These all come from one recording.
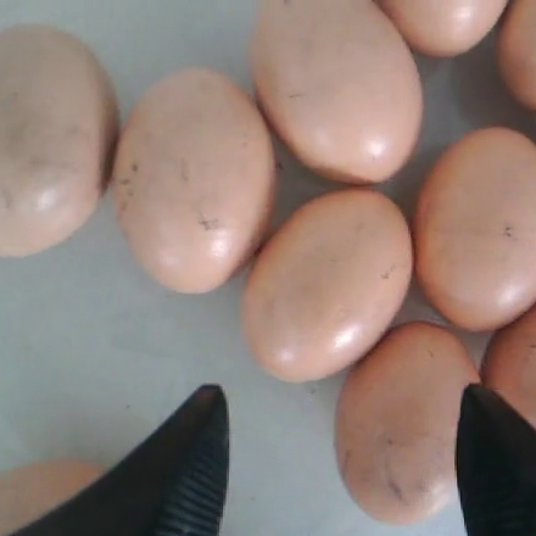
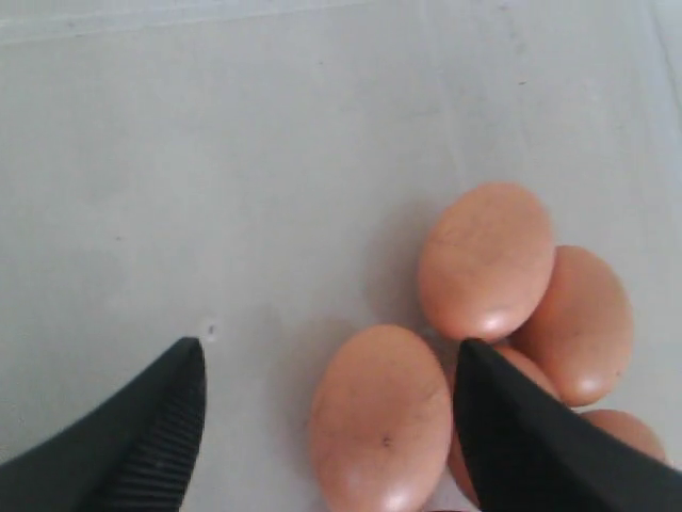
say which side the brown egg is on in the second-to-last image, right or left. left
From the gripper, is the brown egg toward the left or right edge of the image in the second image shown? right
